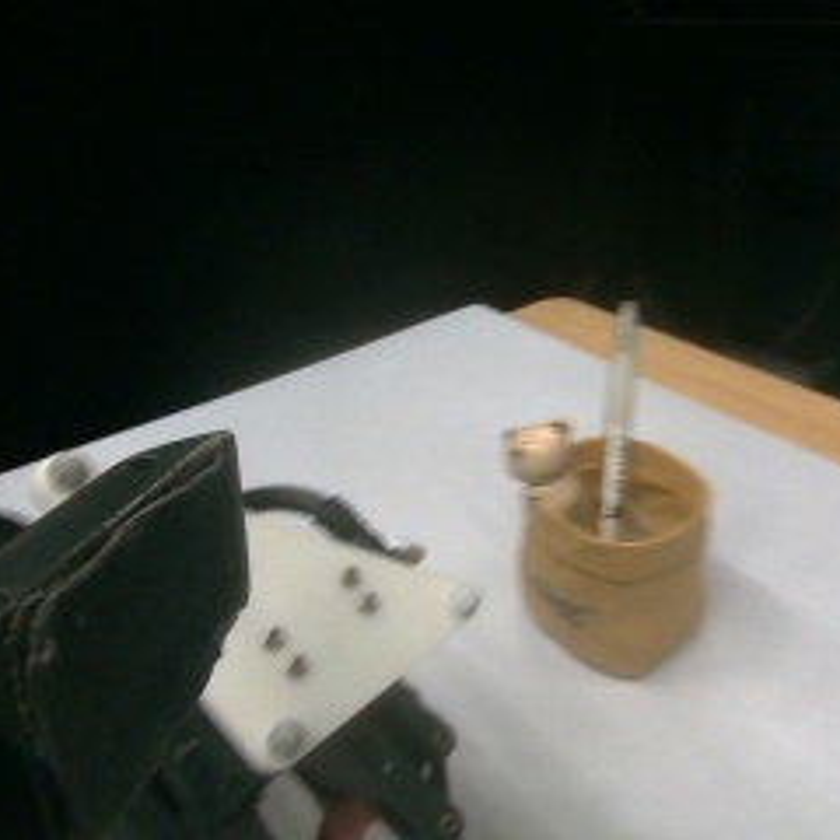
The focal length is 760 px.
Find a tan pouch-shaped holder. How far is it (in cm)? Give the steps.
Pixel: (614, 589)
Edge pixels: (522, 552), (700, 564)
Size in the image = √((700 - 522)² + (564 - 552)²) = 178 px
Actual size ≈ 7.5 cm
Distance from the camera = focal length · actual size / size in the image = 760 · 7.5 / 178 = 32.0 cm
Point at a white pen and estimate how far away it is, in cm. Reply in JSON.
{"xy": [610, 463], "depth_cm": 33.4}
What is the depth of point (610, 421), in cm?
33.1
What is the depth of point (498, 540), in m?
0.409
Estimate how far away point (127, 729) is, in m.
0.066
